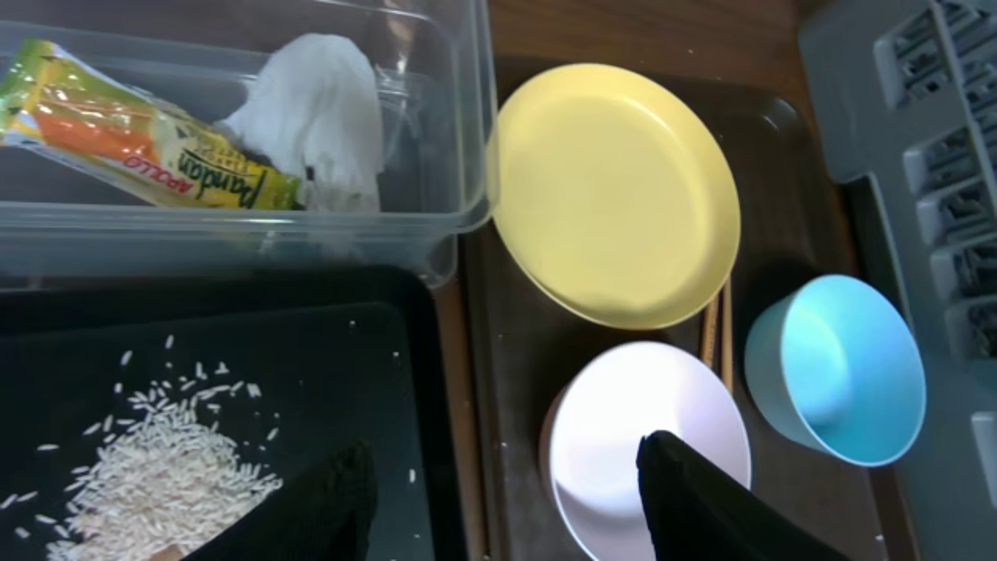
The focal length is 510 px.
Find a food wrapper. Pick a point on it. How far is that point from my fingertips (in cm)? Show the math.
Where the fingertips would meet: pixel (497, 460), depth ≈ 9.5 cm
Food wrapper: pixel (84, 119), depth ≈ 23.4 cm
Ahead = object depth − fingertip depth = 23.4 − 9.5 = 13.9 cm
Right of the fingertips ≈ -19.5 cm
Down from the fingertips ≈ -11.0 cm
Distance = √(ahead² + right² + down²) = √(13.9² + (-19.5)² + (-11.0)²) = 26.4 cm
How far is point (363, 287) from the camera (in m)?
0.267
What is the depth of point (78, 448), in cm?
22.6
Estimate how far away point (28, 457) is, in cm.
22.0
